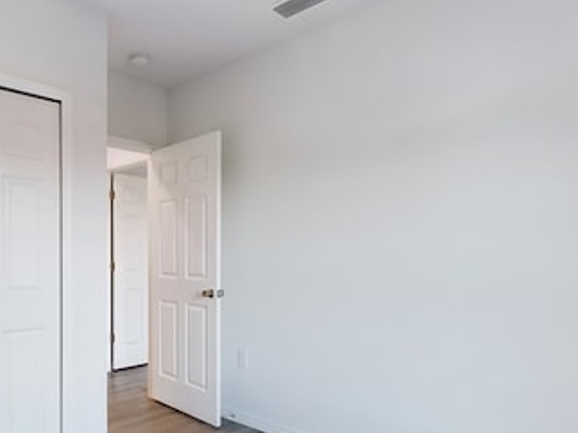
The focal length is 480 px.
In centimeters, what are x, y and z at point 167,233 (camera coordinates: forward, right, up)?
(361, -96, -13)

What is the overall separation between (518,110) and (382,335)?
1.29 m

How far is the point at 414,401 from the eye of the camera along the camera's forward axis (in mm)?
2661

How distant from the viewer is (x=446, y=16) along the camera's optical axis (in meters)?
2.68

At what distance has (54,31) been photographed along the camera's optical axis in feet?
7.96

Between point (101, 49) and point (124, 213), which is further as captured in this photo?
point (124, 213)

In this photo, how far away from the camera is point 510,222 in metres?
2.44

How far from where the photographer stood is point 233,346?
347 cm

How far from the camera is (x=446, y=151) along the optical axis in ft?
8.65

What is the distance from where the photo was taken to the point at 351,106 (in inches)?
118

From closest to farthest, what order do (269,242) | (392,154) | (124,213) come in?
1. (392,154)
2. (269,242)
3. (124,213)

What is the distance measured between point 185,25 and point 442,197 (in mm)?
1814

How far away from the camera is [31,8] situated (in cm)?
233

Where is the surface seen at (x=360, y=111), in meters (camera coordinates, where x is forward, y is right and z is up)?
(2.96, 0.38, 0.60)

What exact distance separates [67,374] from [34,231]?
790mm

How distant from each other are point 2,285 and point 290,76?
2.20 metres

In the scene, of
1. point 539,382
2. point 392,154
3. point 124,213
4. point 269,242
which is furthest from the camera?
point 124,213

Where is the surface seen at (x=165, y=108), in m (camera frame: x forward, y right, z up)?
(3.96, -1.06, 0.91)

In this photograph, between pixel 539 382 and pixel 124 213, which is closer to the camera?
pixel 539 382

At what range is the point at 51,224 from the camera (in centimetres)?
234

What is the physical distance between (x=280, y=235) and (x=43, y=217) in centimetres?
153

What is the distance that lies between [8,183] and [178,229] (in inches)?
58.9

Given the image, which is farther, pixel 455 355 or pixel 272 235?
pixel 272 235
